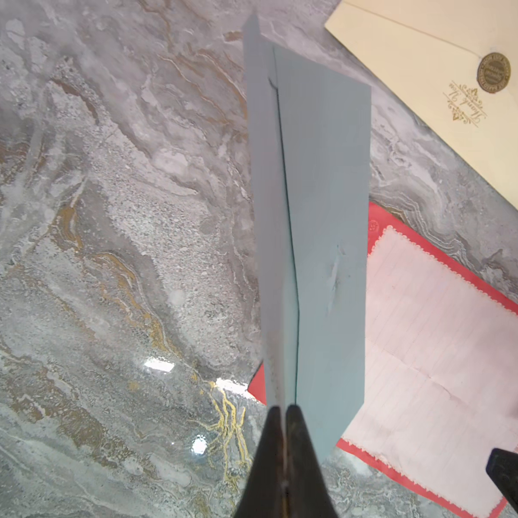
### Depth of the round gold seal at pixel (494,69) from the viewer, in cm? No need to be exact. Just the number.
21

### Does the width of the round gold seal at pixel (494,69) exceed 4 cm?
No.

